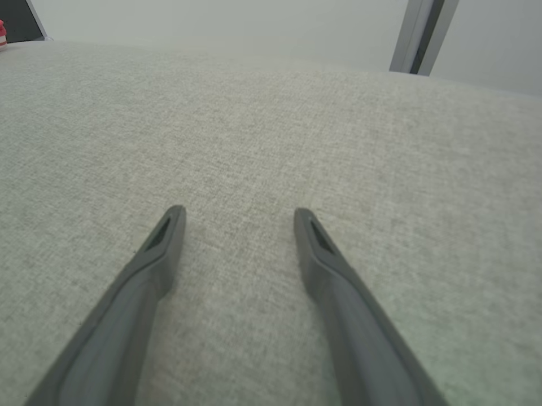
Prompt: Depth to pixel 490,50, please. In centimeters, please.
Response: 42.0 cm.

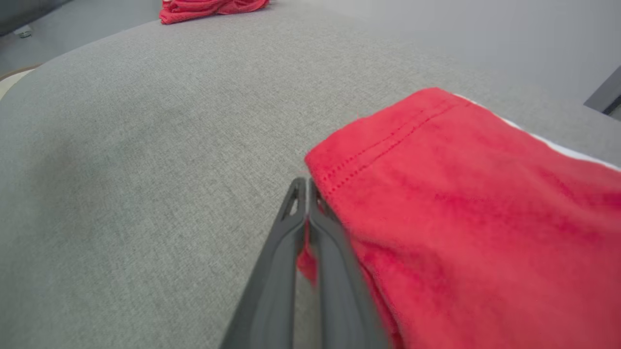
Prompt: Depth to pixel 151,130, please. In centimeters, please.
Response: 18.7 cm.

